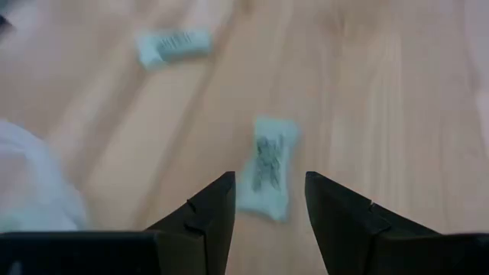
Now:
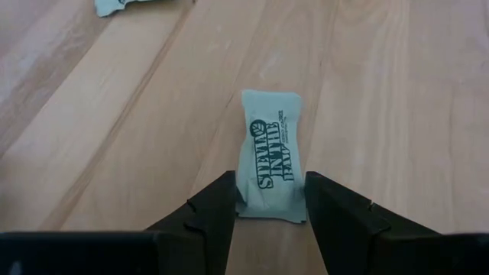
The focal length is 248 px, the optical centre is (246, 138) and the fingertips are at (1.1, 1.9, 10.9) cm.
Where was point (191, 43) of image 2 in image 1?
[222, 86]
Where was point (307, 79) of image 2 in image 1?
[318, 114]
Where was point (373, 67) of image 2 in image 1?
[374, 105]
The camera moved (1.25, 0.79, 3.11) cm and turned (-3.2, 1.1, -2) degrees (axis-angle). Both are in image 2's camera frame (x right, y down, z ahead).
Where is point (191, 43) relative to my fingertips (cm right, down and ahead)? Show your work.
Same point in image 1: (222, 86)
Lens distortion: small
Without the rotation = (222, 86) rotated by (3.2, -1.1, 2) degrees = (219, 70)
Shift in x = 219 - 191 = 28 px
Pixels from centre = 219 - 246 = -27 px
Depth = (focal length * move right - pixels from centre * move ahead) / shift = (248 * 1.25 - (-27) * 3.11) / 28 = (310 - (-83.97)) / 28 = 393.97 / 28 = 14.1 cm
Right of the camera = (x - centre x) * depth / focal length = (191 - 246) * 14.1 / 248 = -3.1 cm
Down from the camera = (y - centre y) * depth / focal length = (43 - 138) * 14.1 / 248 = -5.4 cm
From the fingertips = (right, down, depth) - fingertips = (-3.1, -5.4, 14.1) - (1.1, 1.9, 10.9) = (-4.2, -7.3, 3.2) cm
Between the fingers? no
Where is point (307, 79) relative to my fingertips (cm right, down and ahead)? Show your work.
Same point in image 1: (318, 114)
Lens distortion: small
Without the rotation = (318, 114) rotated by (3.2, -1.1, 2) degrees = (314, 103)
Shift in y = 103 - 79 = 24 px
Pixels from centre = 103 - 138 = -35 px
Depth = (focal length * move down - pixels from centre * move ahead) / shift = (248 * 0.79 - (-35) * 3.11) / 24 = (195.92 - (-108.85)) / 24 = 304.77 / 24 = 12.7 cm
Right of the camera = (x - centre x) * depth / focal length = (307 - 246) * 12.7 / 248 = 3.1 cm
Down from the camera = (y - centre y) * depth / focal length = (79 - 138) * 12.7 / 248 = -3.0 cm
From the fingertips = (right, down, depth) - fingertips = (3.1, -3.0, 12.7) - (1.1, 1.9, 10.9) = (2.0, -4.9, 1.8) cm
Between the fingers? no
